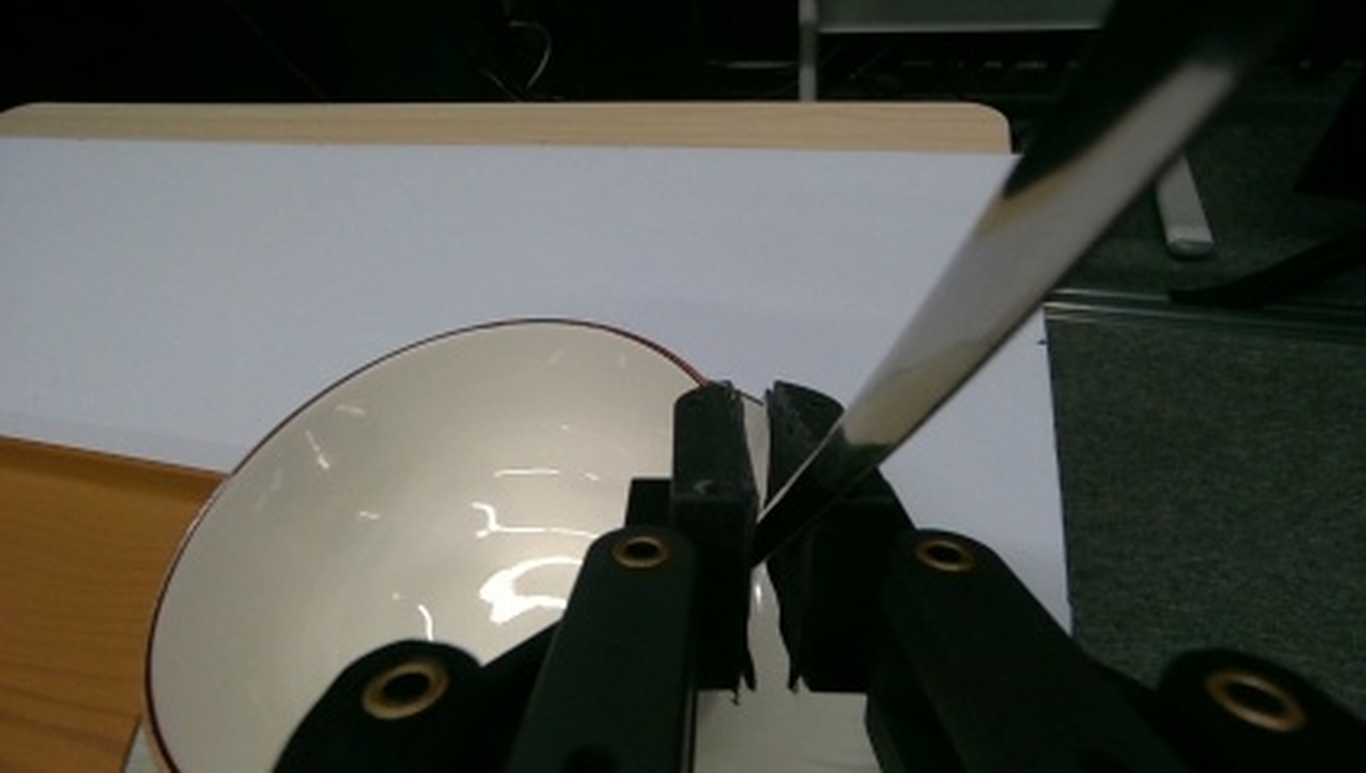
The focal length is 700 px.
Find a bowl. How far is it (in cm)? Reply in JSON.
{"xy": [401, 523], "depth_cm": 17.5}
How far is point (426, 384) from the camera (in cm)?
17.1
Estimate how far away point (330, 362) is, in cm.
28.5
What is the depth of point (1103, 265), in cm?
131.0
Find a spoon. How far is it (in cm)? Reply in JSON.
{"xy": [1177, 46], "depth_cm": 3.0}
